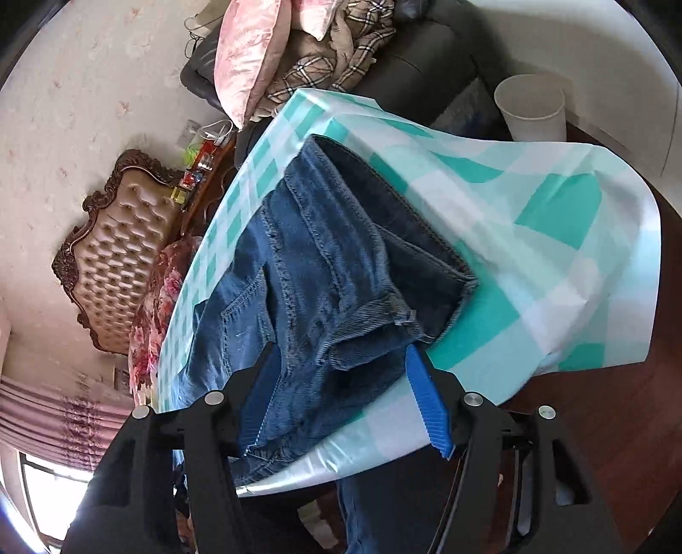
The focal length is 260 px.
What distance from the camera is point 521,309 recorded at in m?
0.10

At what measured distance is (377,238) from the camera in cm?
13.2

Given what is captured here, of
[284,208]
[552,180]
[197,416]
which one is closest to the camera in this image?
[197,416]

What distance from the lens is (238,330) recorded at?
23.4cm

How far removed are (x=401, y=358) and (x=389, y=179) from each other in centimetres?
12.4

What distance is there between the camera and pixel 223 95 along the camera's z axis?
1.758ft

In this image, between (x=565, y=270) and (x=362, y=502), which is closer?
(x=565, y=270)

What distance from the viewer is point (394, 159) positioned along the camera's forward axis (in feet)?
0.60

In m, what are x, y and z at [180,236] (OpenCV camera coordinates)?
(-1.076, -0.304, 1.475)

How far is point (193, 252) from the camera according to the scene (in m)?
1.26

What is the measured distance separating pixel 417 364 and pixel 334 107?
32.1 cm

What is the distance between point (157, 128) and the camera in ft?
3.34

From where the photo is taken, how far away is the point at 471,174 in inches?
7.59

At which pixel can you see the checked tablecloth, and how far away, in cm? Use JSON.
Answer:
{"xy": [550, 222], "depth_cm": 11.5}

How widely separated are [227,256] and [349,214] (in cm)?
32.7

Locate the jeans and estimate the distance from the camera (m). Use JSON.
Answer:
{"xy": [324, 264], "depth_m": 0.153}

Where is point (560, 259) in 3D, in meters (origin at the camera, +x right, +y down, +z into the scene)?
(0.112, -0.012, 0.100)

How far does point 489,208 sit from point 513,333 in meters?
0.08

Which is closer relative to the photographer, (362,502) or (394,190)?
(394,190)
